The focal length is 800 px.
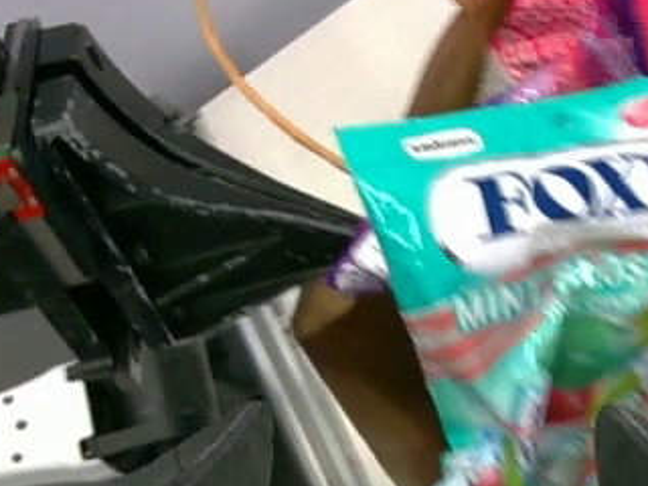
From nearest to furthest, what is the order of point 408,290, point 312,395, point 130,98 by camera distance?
point 408,290, point 130,98, point 312,395

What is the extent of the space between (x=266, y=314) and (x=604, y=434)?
485 mm

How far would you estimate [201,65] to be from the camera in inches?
28.19

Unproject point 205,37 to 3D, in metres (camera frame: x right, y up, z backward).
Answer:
(-0.091, 0.162, -0.672)

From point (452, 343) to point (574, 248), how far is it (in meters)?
0.046

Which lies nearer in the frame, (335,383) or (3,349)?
(335,383)

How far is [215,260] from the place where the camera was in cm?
28.1

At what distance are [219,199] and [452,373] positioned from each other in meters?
0.093

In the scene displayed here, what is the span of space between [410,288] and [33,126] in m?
0.111

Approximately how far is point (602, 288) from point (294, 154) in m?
0.435

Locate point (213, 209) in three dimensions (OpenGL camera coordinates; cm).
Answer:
(-3.4, 1.0, -26.3)

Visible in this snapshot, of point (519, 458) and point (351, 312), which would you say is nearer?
point (519, 458)

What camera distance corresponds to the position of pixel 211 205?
262mm

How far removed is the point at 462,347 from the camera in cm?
23.9

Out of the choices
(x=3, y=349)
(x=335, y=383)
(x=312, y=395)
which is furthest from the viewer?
(x=3, y=349)

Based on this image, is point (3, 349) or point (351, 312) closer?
point (351, 312)

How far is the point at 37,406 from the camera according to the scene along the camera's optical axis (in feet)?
1.528

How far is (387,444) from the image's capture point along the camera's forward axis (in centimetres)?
29.9

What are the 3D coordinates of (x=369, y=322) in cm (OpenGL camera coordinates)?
(1.8, -3.1, -30.9)

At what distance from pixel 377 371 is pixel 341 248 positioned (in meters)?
0.053

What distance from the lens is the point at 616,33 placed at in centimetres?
27.0

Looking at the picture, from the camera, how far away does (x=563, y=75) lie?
273mm

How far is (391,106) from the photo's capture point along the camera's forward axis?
620 mm
